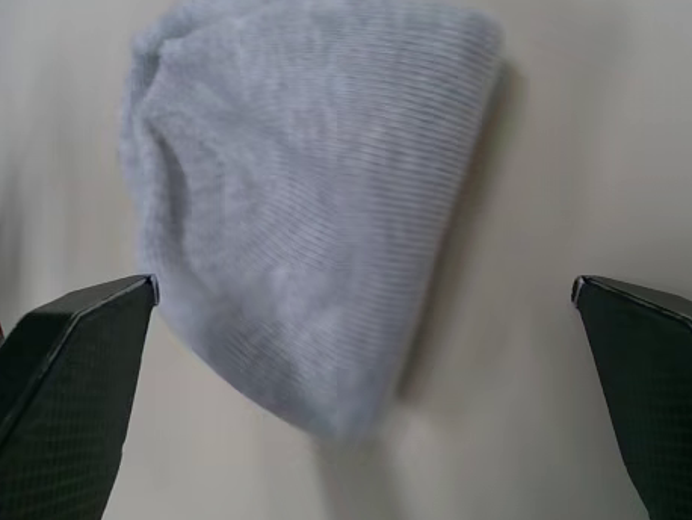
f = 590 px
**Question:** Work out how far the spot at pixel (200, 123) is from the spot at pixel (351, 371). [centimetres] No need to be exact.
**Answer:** Approximately 7 cm.

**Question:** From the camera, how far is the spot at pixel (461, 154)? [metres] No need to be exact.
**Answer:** Approximately 0.11 m.

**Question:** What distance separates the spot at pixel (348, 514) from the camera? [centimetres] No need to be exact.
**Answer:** Approximately 14 cm.

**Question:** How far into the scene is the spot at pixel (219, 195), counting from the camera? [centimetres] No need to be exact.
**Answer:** Approximately 14 cm.

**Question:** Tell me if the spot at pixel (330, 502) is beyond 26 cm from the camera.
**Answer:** No.

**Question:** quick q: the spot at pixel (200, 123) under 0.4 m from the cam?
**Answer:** Yes.

